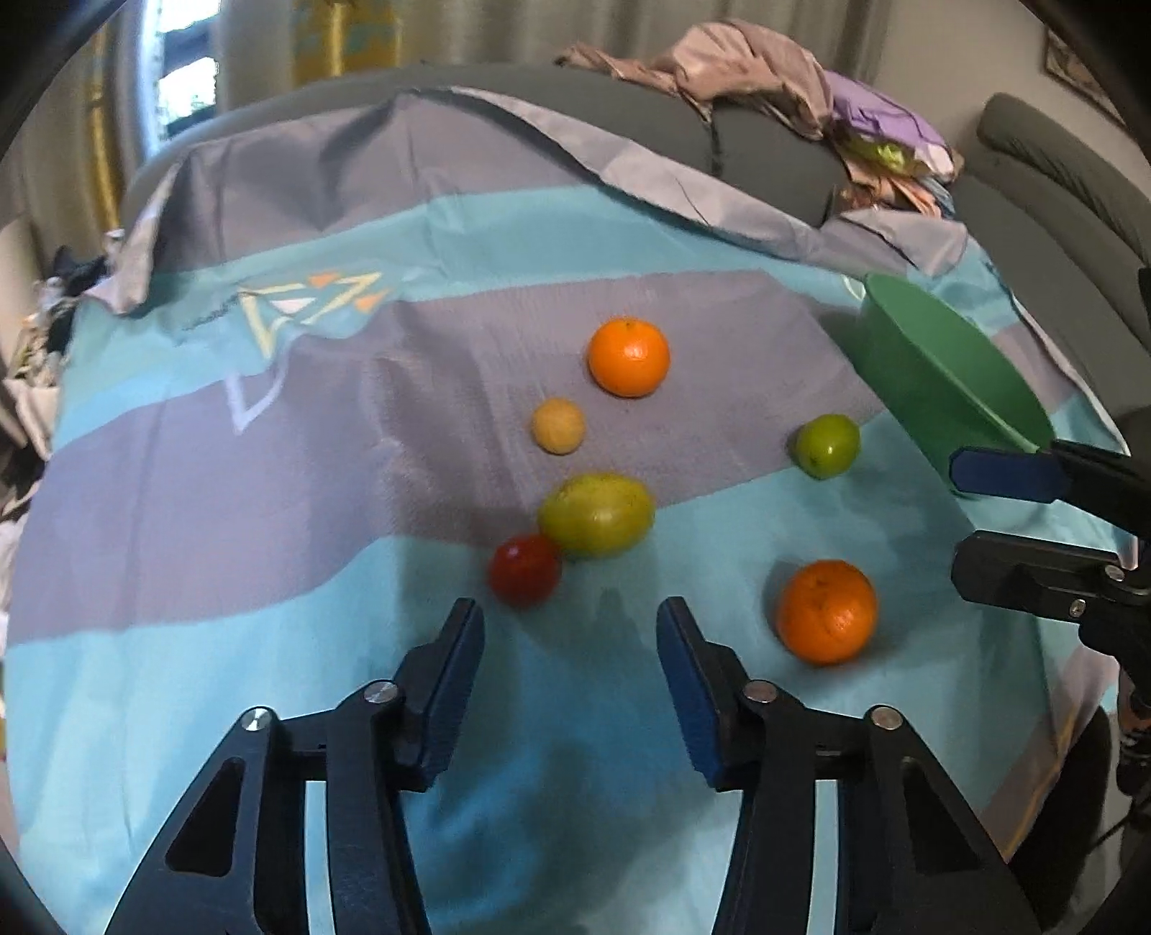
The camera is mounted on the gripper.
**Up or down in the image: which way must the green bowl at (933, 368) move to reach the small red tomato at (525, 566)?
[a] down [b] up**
a

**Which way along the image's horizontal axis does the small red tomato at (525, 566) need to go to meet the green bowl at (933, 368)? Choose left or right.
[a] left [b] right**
b

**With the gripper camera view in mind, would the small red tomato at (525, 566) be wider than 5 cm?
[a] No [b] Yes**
a

